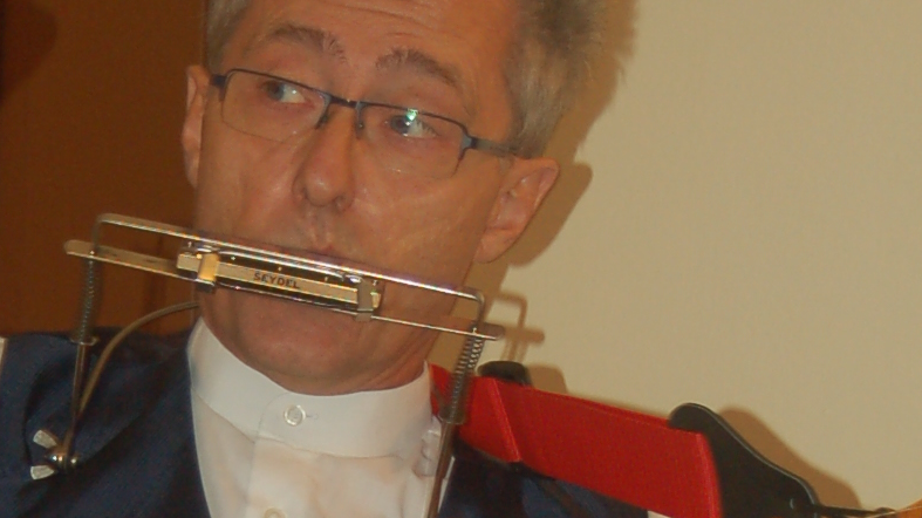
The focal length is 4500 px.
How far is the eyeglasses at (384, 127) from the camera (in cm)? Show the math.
Endpoints: (226, 69), (502, 156)
Real size ≈ 15.0 cm
Size in pixels = sqrt((502 - 226)^2 + (156 - 69)^2) = 289 px
Depth = focal length * real size / size in pixels = 4500 * 15.0 / 289 = 233.6 cm
